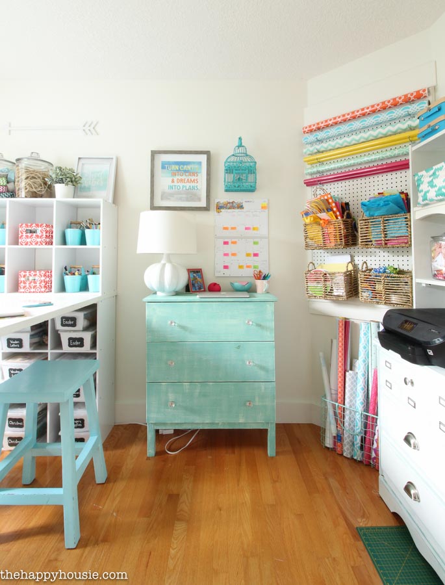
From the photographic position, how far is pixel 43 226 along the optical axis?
2.28 metres

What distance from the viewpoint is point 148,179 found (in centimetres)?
253

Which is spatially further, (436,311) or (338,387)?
(338,387)

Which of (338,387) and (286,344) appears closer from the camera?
(338,387)

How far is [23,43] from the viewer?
6.97 feet

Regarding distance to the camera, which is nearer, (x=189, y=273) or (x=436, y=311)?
(x=436, y=311)

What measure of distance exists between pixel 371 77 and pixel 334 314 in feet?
5.15

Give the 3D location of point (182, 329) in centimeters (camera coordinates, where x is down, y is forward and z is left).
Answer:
(22, 205, 24)

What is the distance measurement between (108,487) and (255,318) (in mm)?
1198

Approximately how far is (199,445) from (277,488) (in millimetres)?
631

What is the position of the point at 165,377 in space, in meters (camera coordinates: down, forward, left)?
(0.51, 2.05, 0.34)

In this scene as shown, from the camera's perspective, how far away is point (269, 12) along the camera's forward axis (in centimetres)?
186

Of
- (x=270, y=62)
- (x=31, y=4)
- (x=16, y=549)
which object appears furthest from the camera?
(x=270, y=62)

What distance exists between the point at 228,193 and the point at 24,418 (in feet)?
6.61

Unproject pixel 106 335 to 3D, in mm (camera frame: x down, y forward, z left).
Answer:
(292, 2357, 794)

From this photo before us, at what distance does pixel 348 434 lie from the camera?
81.5 inches

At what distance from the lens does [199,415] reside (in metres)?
2.06

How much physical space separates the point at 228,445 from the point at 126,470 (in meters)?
0.66

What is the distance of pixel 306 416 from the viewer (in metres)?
2.56

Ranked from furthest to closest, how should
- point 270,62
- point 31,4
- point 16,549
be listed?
point 270,62
point 31,4
point 16,549

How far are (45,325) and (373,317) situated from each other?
7.10 feet

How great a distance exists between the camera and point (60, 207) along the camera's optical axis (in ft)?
7.44

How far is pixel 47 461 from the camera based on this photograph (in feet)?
6.76
